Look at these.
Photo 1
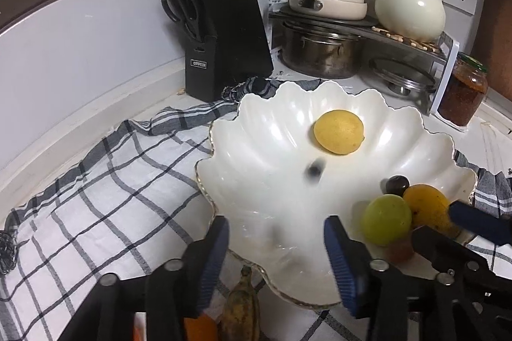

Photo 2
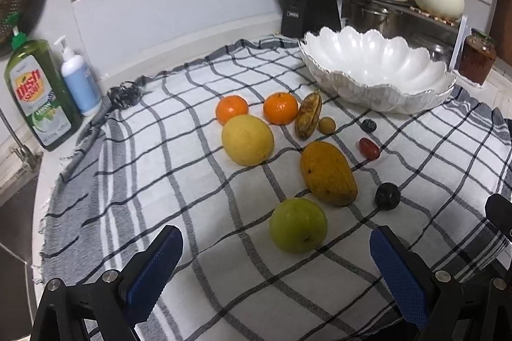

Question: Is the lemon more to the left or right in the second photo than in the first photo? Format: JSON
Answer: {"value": "left"}

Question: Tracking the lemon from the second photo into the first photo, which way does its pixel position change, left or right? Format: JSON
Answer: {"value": "right"}

